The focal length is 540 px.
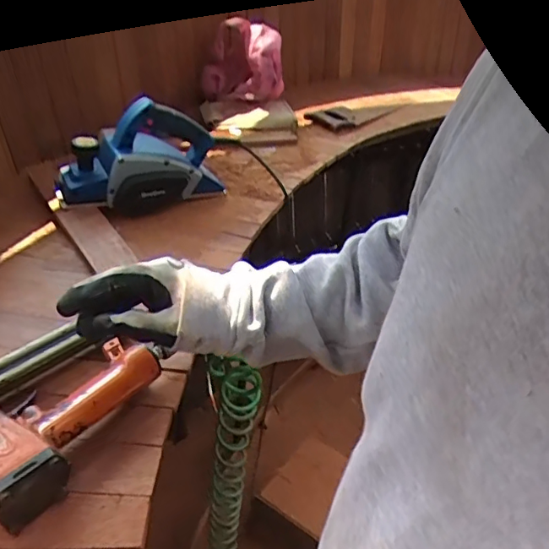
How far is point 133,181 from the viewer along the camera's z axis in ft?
2.849

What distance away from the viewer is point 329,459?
4.482ft

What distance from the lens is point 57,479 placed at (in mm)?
453

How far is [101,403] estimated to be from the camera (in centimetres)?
52.1

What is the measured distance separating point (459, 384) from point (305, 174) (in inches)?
35.32

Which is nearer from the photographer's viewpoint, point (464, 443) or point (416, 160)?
point (464, 443)

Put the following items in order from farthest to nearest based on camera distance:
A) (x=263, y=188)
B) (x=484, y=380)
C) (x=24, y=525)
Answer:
(x=263, y=188)
(x=24, y=525)
(x=484, y=380)

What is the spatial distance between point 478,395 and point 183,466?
1.322 metres

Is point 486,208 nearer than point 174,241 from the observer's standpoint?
Yes

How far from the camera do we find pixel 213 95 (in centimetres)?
135.8

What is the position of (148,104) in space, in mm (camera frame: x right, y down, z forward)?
(-203, -274, 874)

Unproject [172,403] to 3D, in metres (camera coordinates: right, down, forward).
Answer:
(-0.107, 0.136, 0.572)

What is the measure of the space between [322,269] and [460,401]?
0.277 metres

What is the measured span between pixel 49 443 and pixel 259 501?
0.916 meters

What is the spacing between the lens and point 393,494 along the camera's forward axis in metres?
0.278

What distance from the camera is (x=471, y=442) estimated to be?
0.738 ft

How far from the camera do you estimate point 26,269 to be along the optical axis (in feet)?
2.460

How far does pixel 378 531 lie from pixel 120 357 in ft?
1.186

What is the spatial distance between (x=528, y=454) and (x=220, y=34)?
1.375m

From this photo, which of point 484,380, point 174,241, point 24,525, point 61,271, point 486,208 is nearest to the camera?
point 484,380

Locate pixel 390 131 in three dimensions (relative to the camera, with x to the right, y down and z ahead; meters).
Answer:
(0.301, -0.372, 1.408)

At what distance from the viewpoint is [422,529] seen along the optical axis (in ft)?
0.814

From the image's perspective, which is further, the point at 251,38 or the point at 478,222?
the point at 251,38
